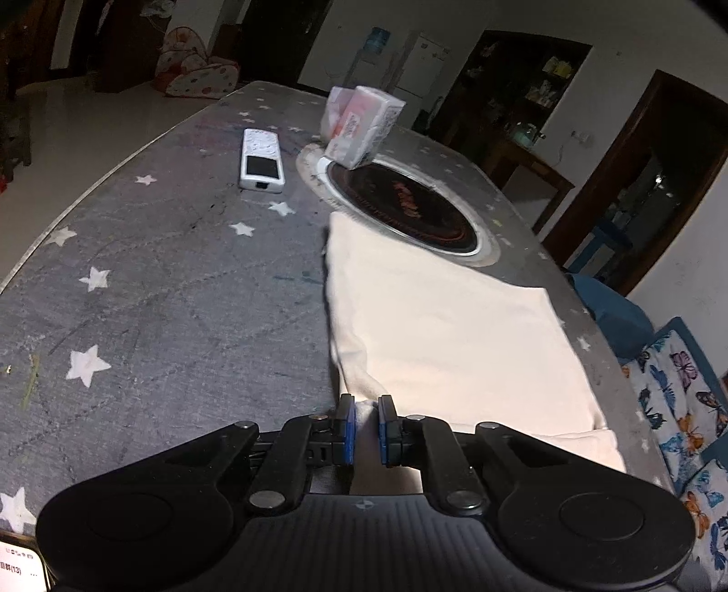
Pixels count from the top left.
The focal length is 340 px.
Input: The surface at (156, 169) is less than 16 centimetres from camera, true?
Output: No.
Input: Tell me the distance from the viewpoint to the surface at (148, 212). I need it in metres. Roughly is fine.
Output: The surface at (148, 212) sits about 0.22 metres away.
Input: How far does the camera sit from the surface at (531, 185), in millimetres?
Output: Estimated at 2509 millimetres.
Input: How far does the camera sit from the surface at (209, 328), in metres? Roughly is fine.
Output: 0.18 metres or so.
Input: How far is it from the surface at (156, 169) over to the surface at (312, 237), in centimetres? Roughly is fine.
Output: Somewhere around 18 centimetres.
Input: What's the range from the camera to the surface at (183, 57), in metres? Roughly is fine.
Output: The surface at (183, 57) sits about 2.29 metres away.
